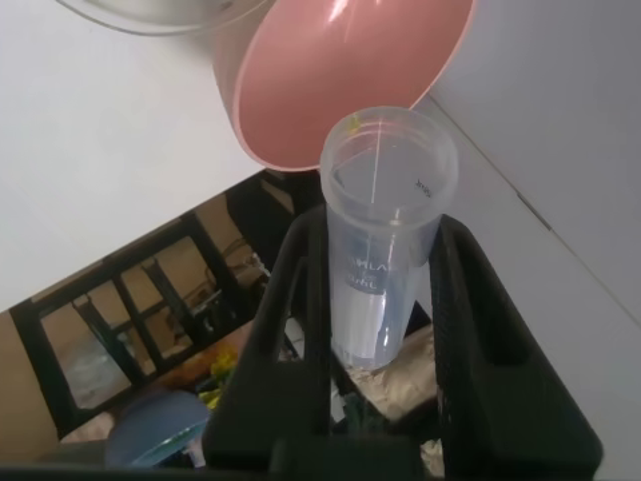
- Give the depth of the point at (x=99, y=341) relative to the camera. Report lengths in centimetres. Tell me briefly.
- From the lens, the point at (x=99, y=341) is about 96.0cm away.
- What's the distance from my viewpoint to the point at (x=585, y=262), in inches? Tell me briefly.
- The point at (x=585, y=262) appears at a camera distance of 14.4in.
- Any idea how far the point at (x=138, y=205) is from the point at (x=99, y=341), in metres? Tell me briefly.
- The distance separating the point at (x=138, y=205) and the point at (x=99, y=341) is roughly 0.757m.
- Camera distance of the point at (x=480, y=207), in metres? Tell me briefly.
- The point at (x=480, y=207) lies at roughly 0.458m from the camera.
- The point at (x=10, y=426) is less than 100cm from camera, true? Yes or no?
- no
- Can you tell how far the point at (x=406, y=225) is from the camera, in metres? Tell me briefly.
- The point at (x=406, y=225) is at a depth of 0.104m.
